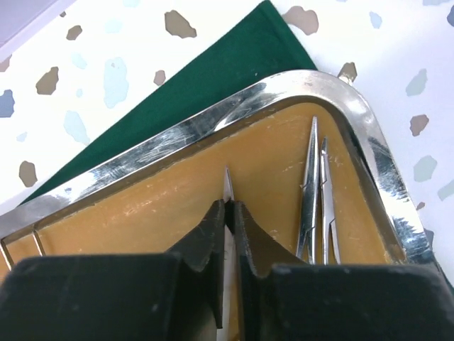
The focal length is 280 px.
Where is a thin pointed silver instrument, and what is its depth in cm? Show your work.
Pixel: (308, 224)
Endpoints: (306, 242), (312, 120)
Size in pixels = √((312 - 306)² + (242 - 120)²) = 122 px
Actual size ≈ 6.4 cm
Depth = focal length · actual size / size in pixels = 280 · 6.4 / 122 = 14.7 cm
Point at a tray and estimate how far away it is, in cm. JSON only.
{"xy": [282, 90], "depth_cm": 13.3}
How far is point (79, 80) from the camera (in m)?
0.155
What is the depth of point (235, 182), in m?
0.149
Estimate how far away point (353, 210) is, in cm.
14.4
